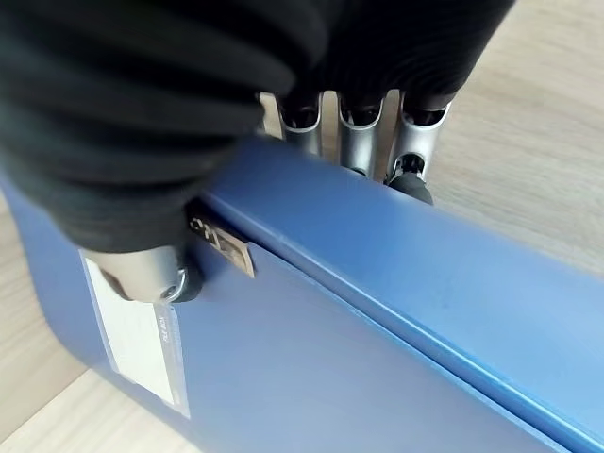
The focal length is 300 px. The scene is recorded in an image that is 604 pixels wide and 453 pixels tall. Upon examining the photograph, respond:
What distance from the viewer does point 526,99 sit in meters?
0.15

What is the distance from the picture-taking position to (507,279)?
79 mm

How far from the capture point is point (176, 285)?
0.09 m

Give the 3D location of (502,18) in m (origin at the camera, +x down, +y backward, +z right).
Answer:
(-0.050, -0.065, 0.048)

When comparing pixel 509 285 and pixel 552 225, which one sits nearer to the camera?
pixel 509 285

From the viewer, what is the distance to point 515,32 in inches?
5.50

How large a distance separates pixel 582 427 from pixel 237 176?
10.3cm

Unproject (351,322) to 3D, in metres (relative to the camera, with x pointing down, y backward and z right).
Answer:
(0.021, -0.078, 0.017)

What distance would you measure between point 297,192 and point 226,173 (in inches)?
0.90

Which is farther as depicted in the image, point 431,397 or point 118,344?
point 118,344

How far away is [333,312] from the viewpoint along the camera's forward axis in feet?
0.26

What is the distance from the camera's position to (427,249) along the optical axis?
0.08 meters

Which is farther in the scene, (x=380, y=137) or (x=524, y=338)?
(x=380, y=137)

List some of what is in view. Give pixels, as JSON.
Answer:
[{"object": "blue folder", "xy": [377, 321]}]

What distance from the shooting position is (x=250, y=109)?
61 mm

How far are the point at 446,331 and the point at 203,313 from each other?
8.0 cm

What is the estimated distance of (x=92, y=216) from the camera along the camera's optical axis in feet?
0.21

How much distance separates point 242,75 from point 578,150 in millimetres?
178
